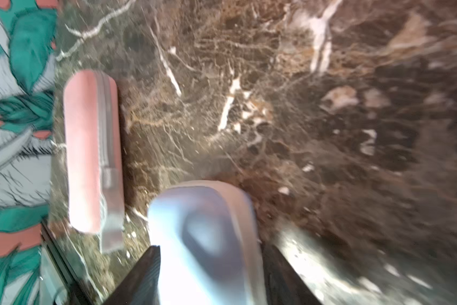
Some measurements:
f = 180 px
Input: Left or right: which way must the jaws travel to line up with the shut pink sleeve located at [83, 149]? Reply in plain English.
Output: I'm going with left.
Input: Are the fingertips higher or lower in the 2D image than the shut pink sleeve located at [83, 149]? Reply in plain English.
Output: The fingertips are lower in the 2D image.
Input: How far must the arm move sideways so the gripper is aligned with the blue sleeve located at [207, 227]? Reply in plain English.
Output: Roughly 0.3 cm to the left for the blue sleeve located at [207, 227].
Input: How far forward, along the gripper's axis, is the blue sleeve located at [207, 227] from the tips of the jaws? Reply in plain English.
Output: Still 0.9 cm.
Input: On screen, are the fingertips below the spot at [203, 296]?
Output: No.
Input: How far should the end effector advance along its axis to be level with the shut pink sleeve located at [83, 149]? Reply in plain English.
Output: Estimated 11.1 cm.
